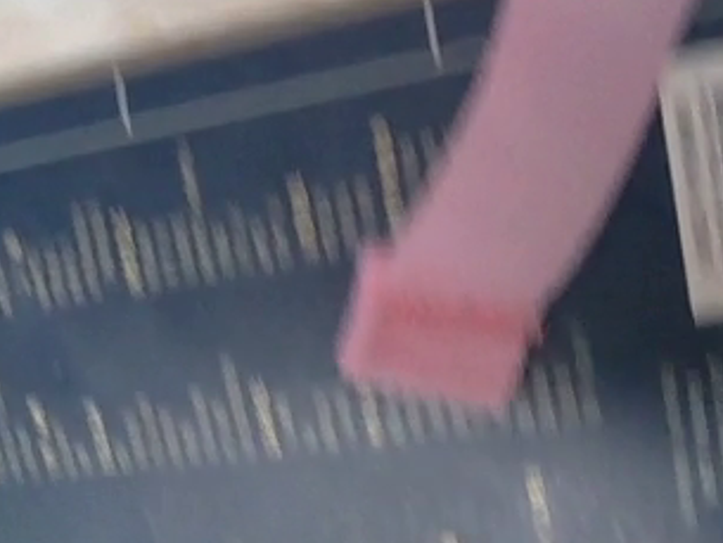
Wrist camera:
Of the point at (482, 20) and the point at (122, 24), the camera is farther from the point at (122, 24).
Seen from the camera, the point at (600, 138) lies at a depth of 0.128 metres.
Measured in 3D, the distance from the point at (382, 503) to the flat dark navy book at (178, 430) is 0.035 metres.
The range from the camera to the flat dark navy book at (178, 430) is 0.151 metres.
